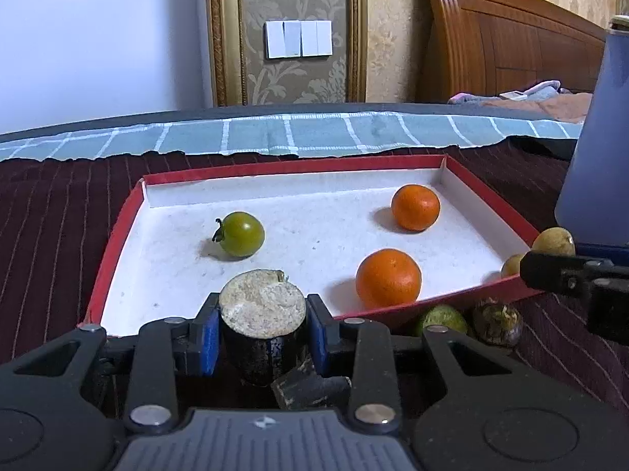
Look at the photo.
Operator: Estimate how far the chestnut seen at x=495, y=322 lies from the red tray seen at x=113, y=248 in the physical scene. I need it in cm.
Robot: 26.0 centimeters
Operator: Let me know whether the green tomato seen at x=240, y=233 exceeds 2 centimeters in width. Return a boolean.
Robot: true
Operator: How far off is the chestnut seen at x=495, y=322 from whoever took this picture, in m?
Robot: 0.196 meters
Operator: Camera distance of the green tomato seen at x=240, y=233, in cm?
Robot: 28.1 centimeters
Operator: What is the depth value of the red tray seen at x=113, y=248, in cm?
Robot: 25.9 centimeters
